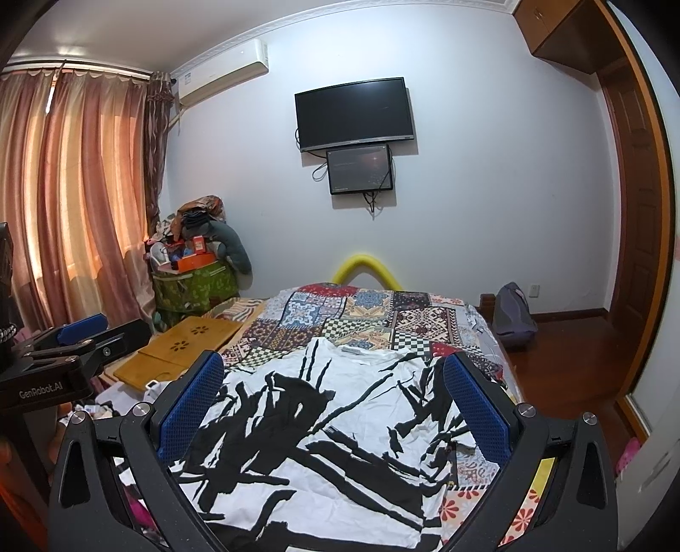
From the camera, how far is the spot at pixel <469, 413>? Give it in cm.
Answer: 8.6cm
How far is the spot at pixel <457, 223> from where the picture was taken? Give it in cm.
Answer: 151.6cm
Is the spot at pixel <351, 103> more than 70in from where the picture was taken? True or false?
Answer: False
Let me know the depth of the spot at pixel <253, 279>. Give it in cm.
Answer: 201.4cm
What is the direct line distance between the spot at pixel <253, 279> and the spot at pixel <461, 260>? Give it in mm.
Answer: 1539mm
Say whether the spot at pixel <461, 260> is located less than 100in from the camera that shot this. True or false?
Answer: True
